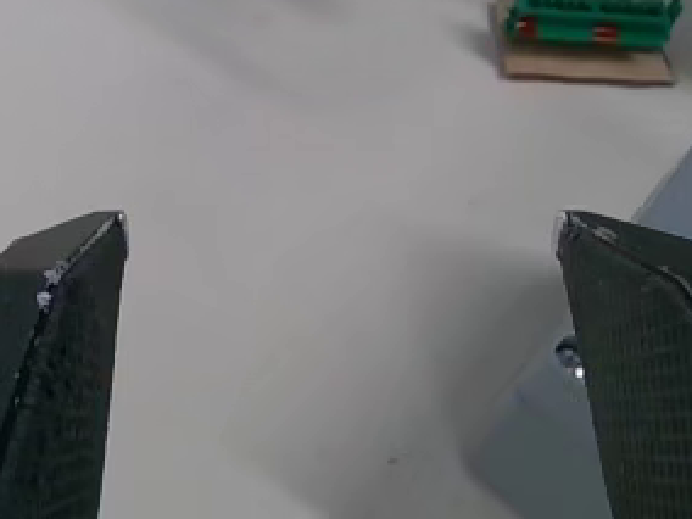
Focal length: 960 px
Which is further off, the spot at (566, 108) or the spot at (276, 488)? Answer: the spot at (566, 108)
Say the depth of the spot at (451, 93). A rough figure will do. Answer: approximately 280 millimetres
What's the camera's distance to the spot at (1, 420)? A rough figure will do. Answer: approximately 62 millimetres
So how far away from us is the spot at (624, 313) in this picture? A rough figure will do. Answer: approximately 88 millimetres
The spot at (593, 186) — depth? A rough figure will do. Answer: approximately 271 millimetres
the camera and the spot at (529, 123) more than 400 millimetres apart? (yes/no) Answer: no
